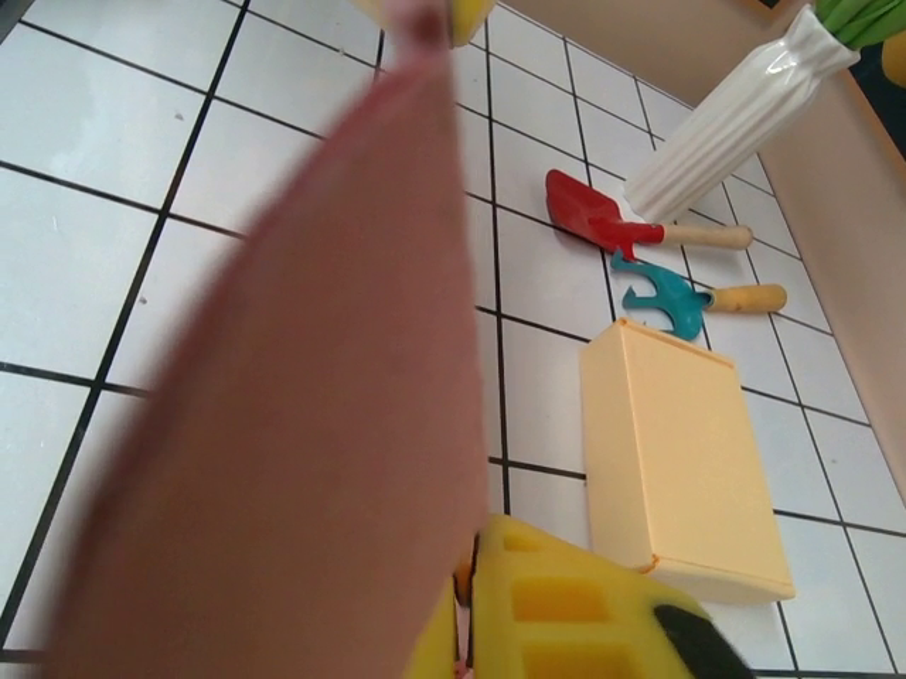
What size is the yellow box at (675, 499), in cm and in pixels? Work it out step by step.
Actual span ~ 16.5 cm
Edges: (629, 321), (701, 599)
Apparent span = sqrt((701 - 629)**2 + (599 - 321)**2) = 287 px
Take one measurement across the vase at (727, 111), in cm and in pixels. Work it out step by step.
Actual span ~ 5.6 cm
Edges: (710, 93), (759, 146)
Apparent span = sqrt((759 - 710)**2 + (146 - 93)**2) = 72 px
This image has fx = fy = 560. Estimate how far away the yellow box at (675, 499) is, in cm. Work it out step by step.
Distance from the camera = focal length * actual span / apparent span = 560 * 16.5 / 287 = 32.2 cm
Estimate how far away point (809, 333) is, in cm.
54.3
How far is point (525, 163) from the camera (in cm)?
45.9
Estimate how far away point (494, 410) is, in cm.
32.4
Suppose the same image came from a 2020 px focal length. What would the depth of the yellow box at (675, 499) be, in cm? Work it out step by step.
Distance from the camera = focal length * actual span / apparent span = 2020 * 16.5 / 287 = 116.1 cm
